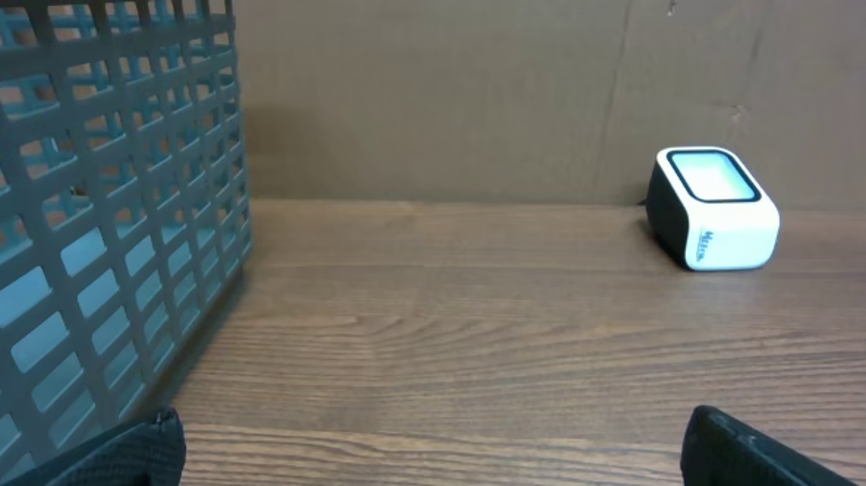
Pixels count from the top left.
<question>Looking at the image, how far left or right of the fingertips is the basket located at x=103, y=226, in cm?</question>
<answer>15.2 centimeters left</answer>
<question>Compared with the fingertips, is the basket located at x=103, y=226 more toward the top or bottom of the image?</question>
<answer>top</answer>
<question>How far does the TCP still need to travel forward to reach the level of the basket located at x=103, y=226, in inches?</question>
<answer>5.4 inches</answer>
